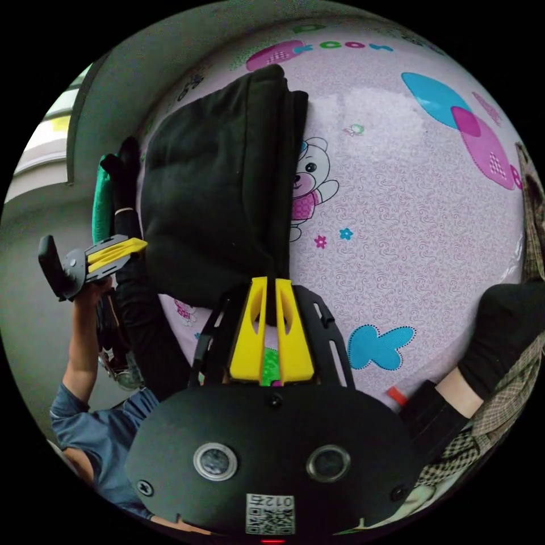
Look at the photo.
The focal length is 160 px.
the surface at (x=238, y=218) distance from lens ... 5.8 inches
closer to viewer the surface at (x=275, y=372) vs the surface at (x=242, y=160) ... the surface at (x=242, y=160)
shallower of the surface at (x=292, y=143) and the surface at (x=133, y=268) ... the surface at (x=292, y=143)
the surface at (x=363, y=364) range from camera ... 7.0 inches
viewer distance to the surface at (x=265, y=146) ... 4.8 inches
